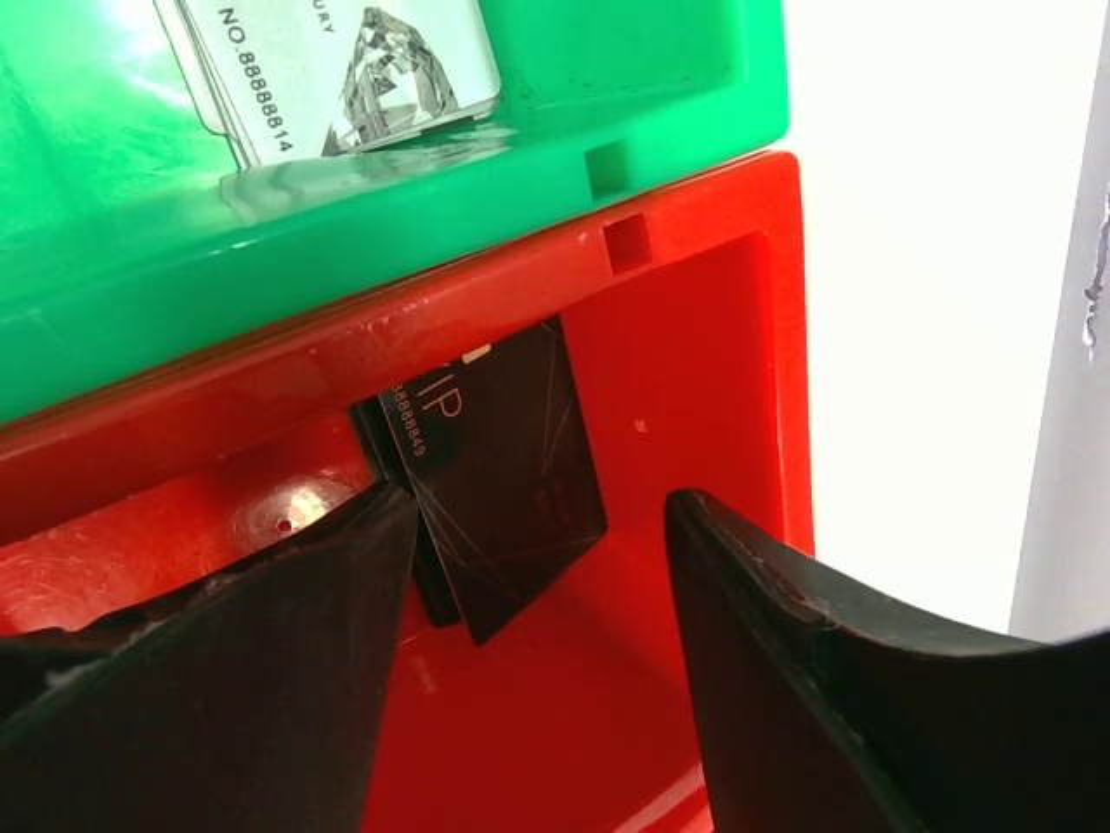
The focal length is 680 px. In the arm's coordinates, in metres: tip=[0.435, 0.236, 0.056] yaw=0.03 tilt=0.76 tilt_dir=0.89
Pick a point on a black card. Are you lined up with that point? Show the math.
Black card: at (488, 429)
Where the gripper would land if lowered vertically: (486, 458)
Offset right in the picture ≈ 0.001 m
Offset up in the picture ≈ 0.007 m
Picture right, in the arm's axes = (cos(yaw), sin(yaw)) = (cos(0.03), sin(0.03)) = (1.000, 0.030)
Picture up, in the arm's axes = (-sin(yaw), cos(yaw)) = (-0.030, 1.000)
Move = offset right × picture right + offset up × picture up = 0.001 × (1.000, 0.030) + 0.007 × (-0.030, 1.000) = (0.001, 0.007) m
Goal = tip + move = (0.435, 0.236) + (0.001, 0.007) = (0.436, 0.243) m
Length of the move = √(0.001² + 0.007²) = 0.007 m
Lined up (within 0.02 m)? 0.007 < 0.02, so yes
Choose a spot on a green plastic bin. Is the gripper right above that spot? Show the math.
Green plastic bin: at (144, 252)
Where the gripper would land if lowered vertically: (486, 458)
Offset right in the picture ≈ -0.067 m
Offset up in the picture ≈ 0.058 m
Picture right, in the arm's axes = (cos(yaw), sin(yaw)) = (cos(0.03), sin(0.03)) = (1.000, 0.030)
Picture up, in the arm's axes = (-sin(yaw), cos(yaw)) = (-0.030, 1.000)
Move = offset right × picture right + offset up × picture up = -0.067 × (1.000, 0.030) + 0.058 × (-0.030, 1.000) = (-0.069, 0.056) m
Goal = tip + move = (0.435, 0.236) + (-0.069, 0.056) = (0.366, 0.292) m
Length of the move = √((-0.069)² + 0.056²) = 0.089 m
Lined up (within 0.02 m)? 0.089 ≥ 0.02, so no
